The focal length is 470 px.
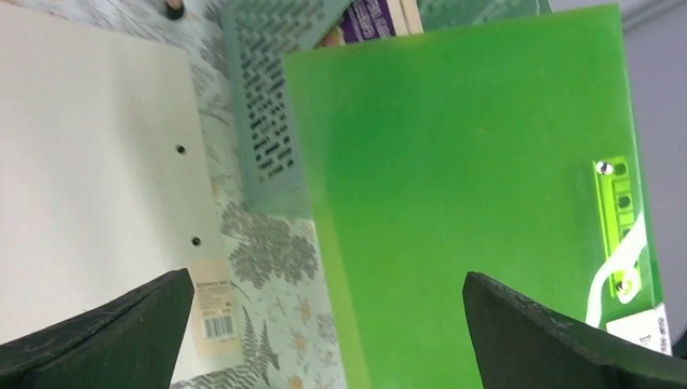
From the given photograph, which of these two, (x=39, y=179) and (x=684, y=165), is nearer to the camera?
(x=39, y=179)

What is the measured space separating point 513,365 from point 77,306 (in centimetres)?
31.6

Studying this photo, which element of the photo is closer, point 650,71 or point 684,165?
point 684,165

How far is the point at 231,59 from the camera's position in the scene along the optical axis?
0.528m

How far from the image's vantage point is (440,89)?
12.41 inches

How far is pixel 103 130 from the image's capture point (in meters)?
0.385

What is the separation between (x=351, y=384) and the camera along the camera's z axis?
11.69 inches

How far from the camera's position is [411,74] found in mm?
312

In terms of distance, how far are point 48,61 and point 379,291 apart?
1.046 ft

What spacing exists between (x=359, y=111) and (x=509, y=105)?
0.104 m

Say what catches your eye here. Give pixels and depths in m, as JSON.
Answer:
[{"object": "cream folder", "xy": [23, 186], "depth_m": 0.324}, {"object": "floral cloth", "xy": [271, 251], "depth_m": 0.481}]

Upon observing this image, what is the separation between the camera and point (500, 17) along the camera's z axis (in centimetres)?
58.6

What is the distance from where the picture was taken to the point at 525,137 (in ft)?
1.061

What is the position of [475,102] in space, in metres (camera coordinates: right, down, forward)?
(0.089, -0.062, 0.319)

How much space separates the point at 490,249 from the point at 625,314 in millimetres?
116

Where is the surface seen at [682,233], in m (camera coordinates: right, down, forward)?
(0.569, 0.067, 0.785)

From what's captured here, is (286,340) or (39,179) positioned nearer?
(39,179)

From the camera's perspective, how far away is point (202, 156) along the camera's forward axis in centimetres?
45.6
